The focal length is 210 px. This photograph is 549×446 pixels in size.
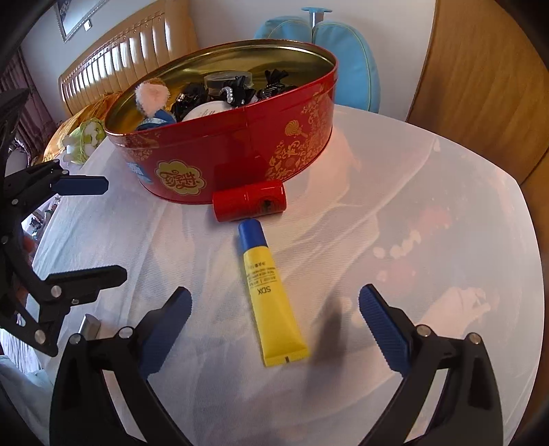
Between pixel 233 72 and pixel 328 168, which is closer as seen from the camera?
pixel 328 168

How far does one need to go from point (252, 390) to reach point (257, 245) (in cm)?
10.1

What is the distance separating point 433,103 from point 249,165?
853mm

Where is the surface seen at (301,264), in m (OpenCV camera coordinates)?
(0.018, 0.026, 0.149)

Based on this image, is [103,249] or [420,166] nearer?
[103,249]

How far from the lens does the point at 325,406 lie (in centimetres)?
9.9

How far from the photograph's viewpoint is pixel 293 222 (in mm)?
165

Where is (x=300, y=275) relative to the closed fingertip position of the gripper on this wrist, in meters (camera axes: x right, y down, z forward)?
(0.015, -0.003, 0.016)

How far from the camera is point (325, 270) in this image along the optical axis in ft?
0.477

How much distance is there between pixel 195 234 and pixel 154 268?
0.047m

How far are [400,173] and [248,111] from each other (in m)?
0.163

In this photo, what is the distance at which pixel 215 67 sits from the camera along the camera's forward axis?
26.5cm

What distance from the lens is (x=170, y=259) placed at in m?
0.156

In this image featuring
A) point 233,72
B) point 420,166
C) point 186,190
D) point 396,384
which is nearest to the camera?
point 396,384

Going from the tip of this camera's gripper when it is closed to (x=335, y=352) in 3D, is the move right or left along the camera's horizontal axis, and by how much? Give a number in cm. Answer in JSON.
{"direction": "right", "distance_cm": 3.7}

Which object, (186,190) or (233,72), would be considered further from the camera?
(233,72)

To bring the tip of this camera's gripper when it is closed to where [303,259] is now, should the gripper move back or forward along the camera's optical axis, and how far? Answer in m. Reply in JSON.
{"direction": "forward", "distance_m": 0.021}

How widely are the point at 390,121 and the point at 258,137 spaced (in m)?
0.213

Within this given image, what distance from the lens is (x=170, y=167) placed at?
138 millimetres

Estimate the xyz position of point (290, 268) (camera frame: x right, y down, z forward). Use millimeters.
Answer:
(10, 29, 148)

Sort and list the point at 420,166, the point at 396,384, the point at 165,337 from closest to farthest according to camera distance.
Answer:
1. the point at 165,337
2. the point at 396,384
3. the point at 420,166

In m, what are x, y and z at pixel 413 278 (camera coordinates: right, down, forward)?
(0.106, 0.039, 0.135)

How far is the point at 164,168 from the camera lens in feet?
0.458

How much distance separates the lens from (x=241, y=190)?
0.499 feet

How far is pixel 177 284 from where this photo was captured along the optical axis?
0.478 ft

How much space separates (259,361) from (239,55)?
15.47 inches

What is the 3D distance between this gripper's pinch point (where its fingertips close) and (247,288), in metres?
0.026
